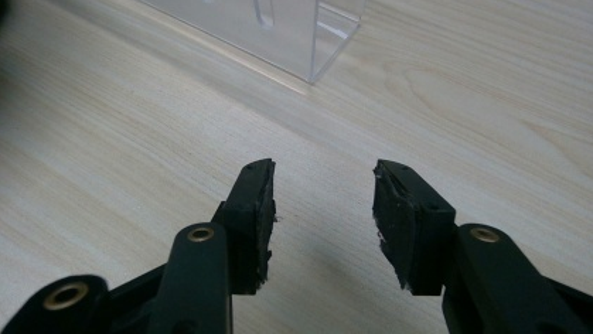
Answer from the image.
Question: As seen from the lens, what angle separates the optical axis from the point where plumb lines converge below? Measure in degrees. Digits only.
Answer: 26

